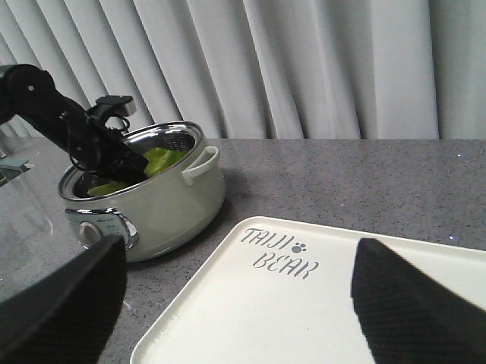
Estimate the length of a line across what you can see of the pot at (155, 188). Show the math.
Actual span ~ 23.1 cm
Opposite edges: (75, 229), (219, 157)
Span in pixels = sqrt((219 - 75)**2 + (229 - 157)**2) = 161 px
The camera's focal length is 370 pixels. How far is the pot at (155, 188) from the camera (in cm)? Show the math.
Depth = focal length * actual span / span in pixels = 370 * 23.1 / 161 = 53.1 cm
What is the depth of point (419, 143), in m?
0.66
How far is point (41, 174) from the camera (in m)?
1.10
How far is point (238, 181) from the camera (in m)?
0.73
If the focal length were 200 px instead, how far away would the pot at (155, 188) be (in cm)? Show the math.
Depth = focal length * actual span / span in pixels = 200 * 23.1 / 161 = 28.7 cm
